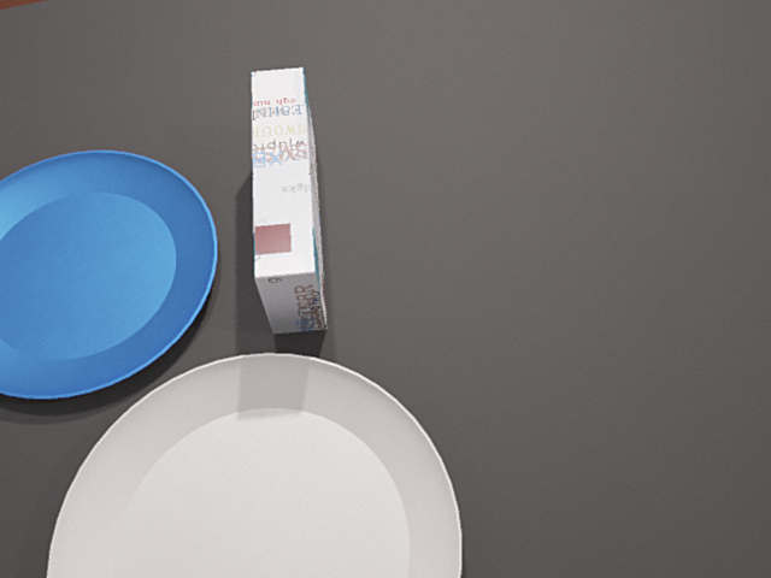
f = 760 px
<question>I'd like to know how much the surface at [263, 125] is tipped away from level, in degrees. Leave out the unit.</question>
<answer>0</answer>
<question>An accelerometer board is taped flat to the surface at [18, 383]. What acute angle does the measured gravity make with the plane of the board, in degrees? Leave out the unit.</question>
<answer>69</answer>
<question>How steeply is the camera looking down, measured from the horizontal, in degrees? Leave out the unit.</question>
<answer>61</answer>
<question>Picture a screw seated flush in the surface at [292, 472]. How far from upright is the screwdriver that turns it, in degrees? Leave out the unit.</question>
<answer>0</answer>
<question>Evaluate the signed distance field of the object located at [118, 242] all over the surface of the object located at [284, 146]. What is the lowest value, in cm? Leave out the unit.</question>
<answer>3</answer>
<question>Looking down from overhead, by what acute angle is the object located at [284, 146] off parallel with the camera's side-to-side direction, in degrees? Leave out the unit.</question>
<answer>84</answer>
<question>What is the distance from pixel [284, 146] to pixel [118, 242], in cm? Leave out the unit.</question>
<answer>14</answer>
